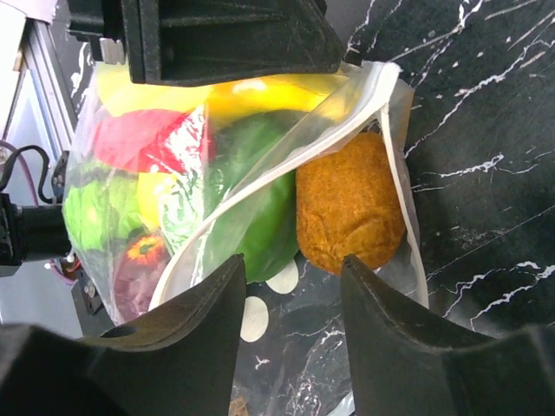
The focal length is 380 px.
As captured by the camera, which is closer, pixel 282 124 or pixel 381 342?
pixel 381 342

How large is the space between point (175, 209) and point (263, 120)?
5.9cm

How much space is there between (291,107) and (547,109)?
0.104 meters

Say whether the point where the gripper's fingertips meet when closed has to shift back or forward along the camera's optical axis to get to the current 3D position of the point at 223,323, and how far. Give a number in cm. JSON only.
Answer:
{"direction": "back", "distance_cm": 4.4}

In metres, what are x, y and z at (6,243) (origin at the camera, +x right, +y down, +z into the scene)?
(-0.262, 0.035, 0.375)

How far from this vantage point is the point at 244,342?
26.9 cm

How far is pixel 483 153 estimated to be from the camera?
0.516 feet

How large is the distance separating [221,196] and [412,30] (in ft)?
0.394

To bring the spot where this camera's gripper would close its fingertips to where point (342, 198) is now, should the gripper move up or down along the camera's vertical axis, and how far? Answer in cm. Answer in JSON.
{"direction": "up", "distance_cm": 2.3}

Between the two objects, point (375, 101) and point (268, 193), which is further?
point (268, 193)

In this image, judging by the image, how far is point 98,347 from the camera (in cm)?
4.2

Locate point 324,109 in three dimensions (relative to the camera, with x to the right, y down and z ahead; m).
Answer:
(0.020, -0.042, 0.160)

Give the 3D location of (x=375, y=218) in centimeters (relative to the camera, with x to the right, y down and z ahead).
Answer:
(4.0, 0.4, 15.2)

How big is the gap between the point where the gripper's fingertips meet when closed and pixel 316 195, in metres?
0.034

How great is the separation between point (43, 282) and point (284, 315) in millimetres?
483

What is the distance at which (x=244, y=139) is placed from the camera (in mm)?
175

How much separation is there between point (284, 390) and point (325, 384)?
0.119 ft

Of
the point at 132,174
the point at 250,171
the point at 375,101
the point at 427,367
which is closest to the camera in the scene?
the point at 427,367

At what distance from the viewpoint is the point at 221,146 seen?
175 millimetres

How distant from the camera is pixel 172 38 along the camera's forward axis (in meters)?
0.138

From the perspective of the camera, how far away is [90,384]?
0.046 meters

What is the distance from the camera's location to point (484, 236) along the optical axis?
15.8 cm

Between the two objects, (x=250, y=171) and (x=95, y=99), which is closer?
(x=250, y=171)

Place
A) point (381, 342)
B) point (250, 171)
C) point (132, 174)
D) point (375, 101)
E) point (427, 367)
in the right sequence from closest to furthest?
point (427, 367), point (381, 342), point (375, 101), point (250, 171), point (132, 174)

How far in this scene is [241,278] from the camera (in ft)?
0.453

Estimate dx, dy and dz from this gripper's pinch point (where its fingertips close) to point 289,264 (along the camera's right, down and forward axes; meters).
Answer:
(0.008, 0.017, 0.087)

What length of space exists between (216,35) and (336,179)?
0.074 meters
